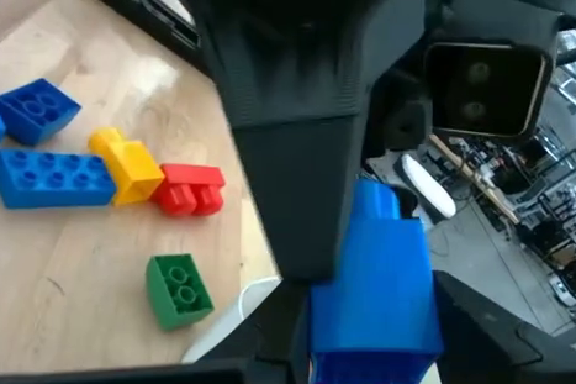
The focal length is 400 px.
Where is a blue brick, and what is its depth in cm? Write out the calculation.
Position in the image: (43, 179)
Edge pixels: (53, 153), (53, 206)
Span in pixels = 206 - 153 = 53 px
True span ≈ 3.5 cm
Depth = focal length × true span / span in pixels = 400 × 3.5 / 53 = 26.4 cm
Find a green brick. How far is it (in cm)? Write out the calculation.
Position in the image: (180, 303)
Edge pixels: (160, 256), (190, 324)
Span in pixels = √((190 - 160)² + (324 - 256)²) = 74 px
True span ≈ 5.2 cm
Depth = focal length × true span / span in pixels = 400 × 5.2 / 74 = 28.1 cm
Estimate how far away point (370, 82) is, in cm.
9.6
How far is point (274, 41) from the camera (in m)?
0.094
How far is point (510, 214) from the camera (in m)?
2.755
